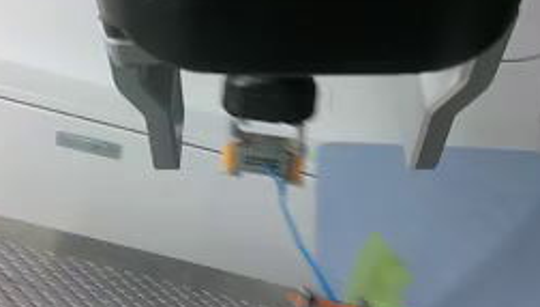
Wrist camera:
[request] The held connector at [266, 155]: less than 38 inches from camera? Answer yes or no.
[reply] Yes
[request] Work out how far the spot at [13, 239] is from the held connector at [266, 155]. Report lengths in inches. Roughly is fine.
[reply] 12 inches
[request] The spot at [65, 147] or the spot at [489, 89]: which one is farther away from the camera?
[reply] The spot at [489, 89]
[request] closer one? the spot at [515, 200] / the spot at [13, 239]
[reply] The spot at [13, 239]
